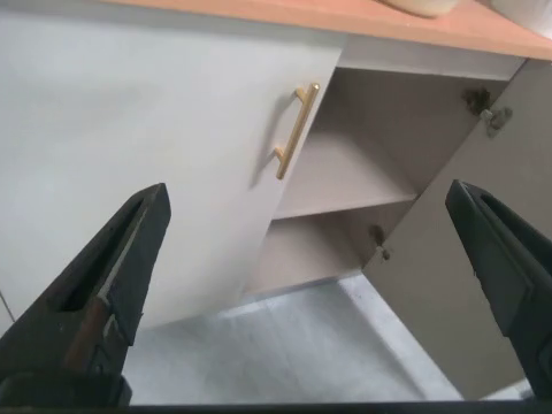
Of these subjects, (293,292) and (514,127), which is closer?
(514,127)

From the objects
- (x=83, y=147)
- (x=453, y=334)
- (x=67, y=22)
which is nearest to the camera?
(x=67, y=22)

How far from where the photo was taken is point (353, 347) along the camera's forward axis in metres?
1.00

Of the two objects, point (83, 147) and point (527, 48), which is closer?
point (83, 147)

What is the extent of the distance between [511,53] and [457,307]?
51.5cm

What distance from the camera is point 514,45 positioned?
50.5cm

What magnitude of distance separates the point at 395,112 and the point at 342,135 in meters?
0.13

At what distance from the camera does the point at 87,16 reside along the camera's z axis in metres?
0.29

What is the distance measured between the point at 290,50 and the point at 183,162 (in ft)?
0.59

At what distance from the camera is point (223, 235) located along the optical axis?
0.61 meters

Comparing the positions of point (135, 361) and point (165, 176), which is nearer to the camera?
point (165, 176)

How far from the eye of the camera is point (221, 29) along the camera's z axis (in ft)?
1.12

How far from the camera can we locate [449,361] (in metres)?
0.83

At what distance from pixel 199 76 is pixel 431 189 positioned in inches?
23.30

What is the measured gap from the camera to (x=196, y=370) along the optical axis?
845mm

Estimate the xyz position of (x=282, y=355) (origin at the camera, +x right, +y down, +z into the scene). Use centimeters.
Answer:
(1.7, 37.1, 92.5)

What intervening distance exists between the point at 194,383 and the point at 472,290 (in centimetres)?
62.8

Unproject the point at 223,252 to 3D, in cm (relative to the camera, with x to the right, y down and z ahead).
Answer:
(-9.1, 7.9, 65.6)

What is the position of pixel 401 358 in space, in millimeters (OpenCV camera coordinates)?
(354, 424, 1030)

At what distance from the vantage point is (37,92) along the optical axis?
0.32 metres

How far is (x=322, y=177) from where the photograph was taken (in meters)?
0.79

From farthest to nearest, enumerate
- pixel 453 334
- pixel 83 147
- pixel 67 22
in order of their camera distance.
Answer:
pixel 453 334 > pixel 83 147 > pixel 67 22

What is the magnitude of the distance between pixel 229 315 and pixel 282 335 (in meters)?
0.14
